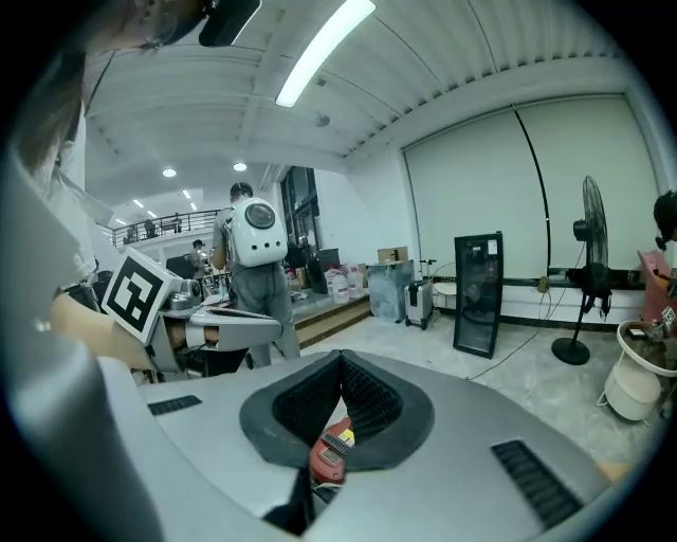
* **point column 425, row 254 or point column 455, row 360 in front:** Point column 455, row 360.
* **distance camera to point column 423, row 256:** 8 feet.
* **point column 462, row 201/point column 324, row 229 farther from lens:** Point column 324, row 229.
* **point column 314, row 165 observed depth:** 8 feet.
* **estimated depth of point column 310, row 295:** 10 feet.
